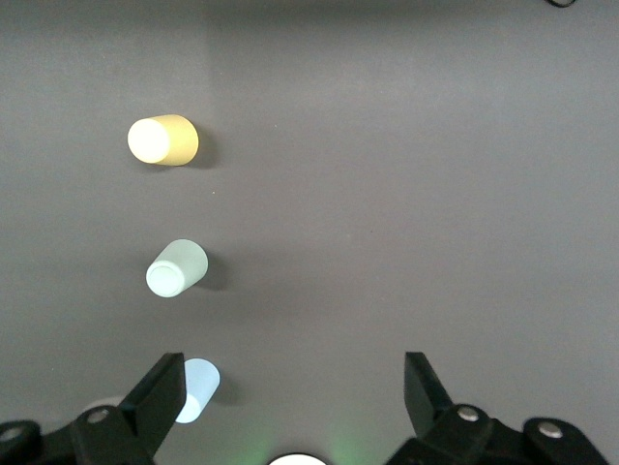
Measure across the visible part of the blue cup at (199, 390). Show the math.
Actual size ≈ 10.1 cm
Endpoints: (195, 420), (204, 359)
Apparent size = √((204 - 195)² + (420 - 359)²) = 62 px
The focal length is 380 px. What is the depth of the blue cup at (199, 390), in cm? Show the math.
Distance = focal length · actual size / apparent size = 380 · 10.1 / 62 = 61.9 cm
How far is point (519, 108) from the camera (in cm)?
54.7
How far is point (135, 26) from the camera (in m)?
0.527
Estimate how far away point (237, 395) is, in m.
0.680
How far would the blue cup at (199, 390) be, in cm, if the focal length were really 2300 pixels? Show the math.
Distance = focal length · actual size / apparent size = 2300 · 10.1 / 62 = 374.7 cm
